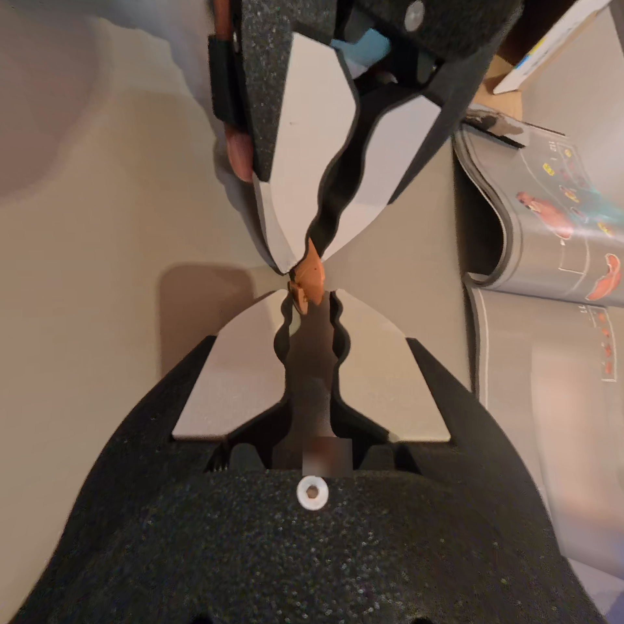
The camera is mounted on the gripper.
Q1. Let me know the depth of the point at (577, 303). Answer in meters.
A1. roughly 0.196 m

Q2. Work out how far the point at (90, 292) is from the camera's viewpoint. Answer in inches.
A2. roughly 5.1 in

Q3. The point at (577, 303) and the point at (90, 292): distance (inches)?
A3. roughly 12.4 in

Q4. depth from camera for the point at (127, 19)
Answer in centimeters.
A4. roughly 16.1 cm

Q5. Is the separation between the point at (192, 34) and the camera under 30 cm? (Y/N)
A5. Y

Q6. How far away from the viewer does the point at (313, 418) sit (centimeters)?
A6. roughly 14.3 cm

